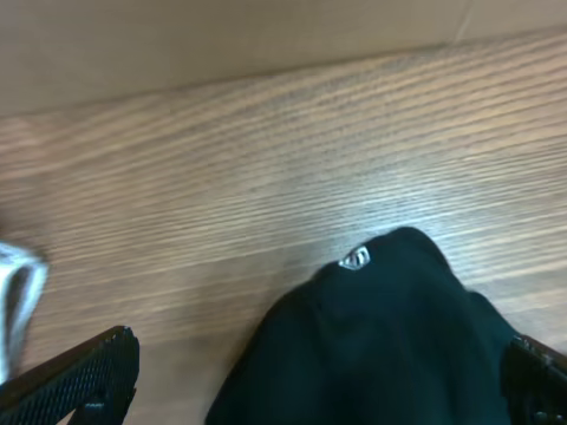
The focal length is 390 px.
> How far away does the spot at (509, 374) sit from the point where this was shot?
Approx. 8.7 cm
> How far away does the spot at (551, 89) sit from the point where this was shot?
Approx. 23.9 cm
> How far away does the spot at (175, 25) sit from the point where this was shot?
Approx. 20.6 cm
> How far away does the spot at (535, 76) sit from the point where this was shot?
Approx. 24.2 cm
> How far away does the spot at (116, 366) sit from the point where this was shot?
Approx. 9.0 cm
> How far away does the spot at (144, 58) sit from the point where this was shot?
Approx. 23.3 cm
